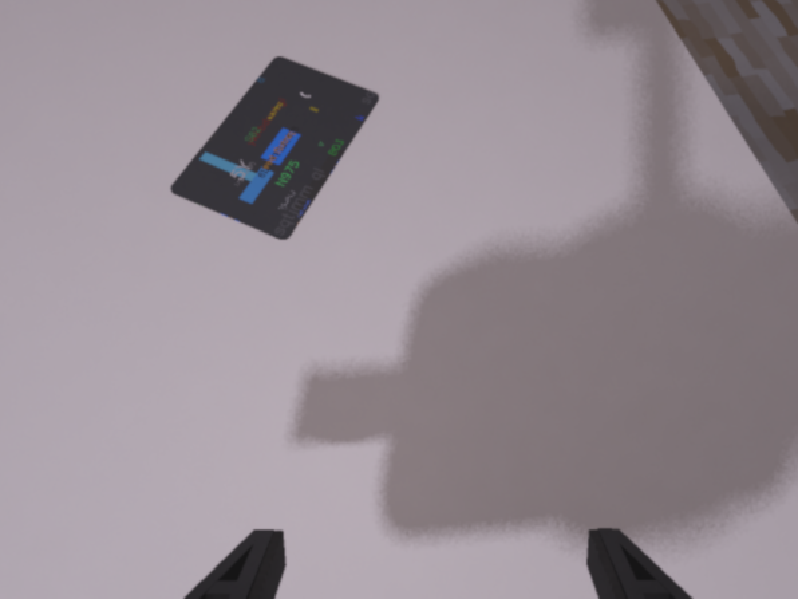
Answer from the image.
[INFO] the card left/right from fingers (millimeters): 67 left
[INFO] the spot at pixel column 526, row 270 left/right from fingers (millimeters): 36 right
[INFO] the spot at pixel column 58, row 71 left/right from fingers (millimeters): 167 left
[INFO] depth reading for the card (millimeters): 249
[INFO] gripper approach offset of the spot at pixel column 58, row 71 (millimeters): 150
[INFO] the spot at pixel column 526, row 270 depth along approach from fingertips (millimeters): 103
